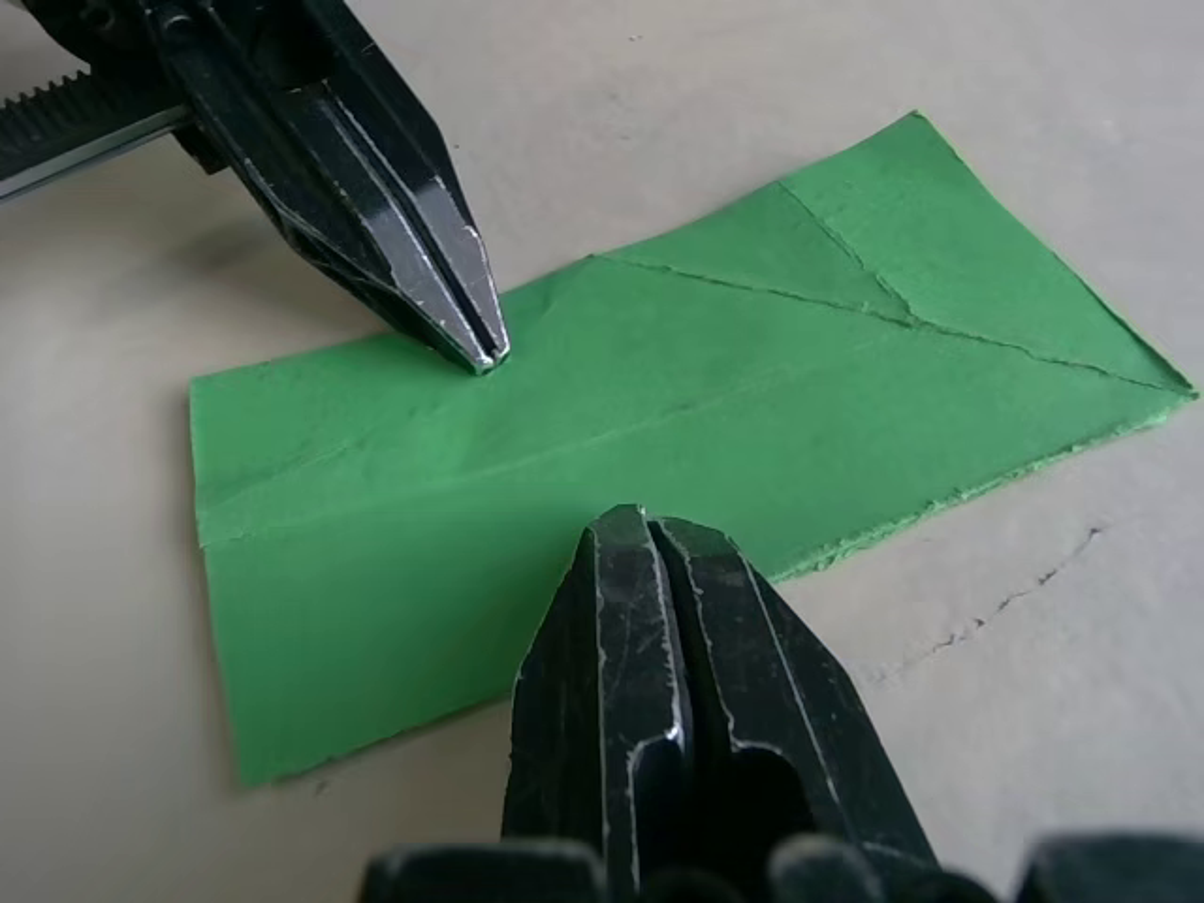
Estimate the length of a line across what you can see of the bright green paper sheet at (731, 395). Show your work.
Actual span ≈ 15.0 cm
Endpoints: (209, 589), (1068, 271)
Span in pixels = √((1068 - 209)² + (589 - 271)²) = 916 px
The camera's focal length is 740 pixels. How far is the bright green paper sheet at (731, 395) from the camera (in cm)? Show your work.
Distance from the camera = focal length · actual span / span in pixels = 740 · 15.0 / 916 = 12.1 cm
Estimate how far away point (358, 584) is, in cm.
10.7
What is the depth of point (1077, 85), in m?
0.156
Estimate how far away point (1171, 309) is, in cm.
12.0
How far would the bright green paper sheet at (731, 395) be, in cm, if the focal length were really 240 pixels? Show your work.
Distance from the camera = focal length · actual span / span in pixels = 240 · 15.0 / 916 = 3.9 cm
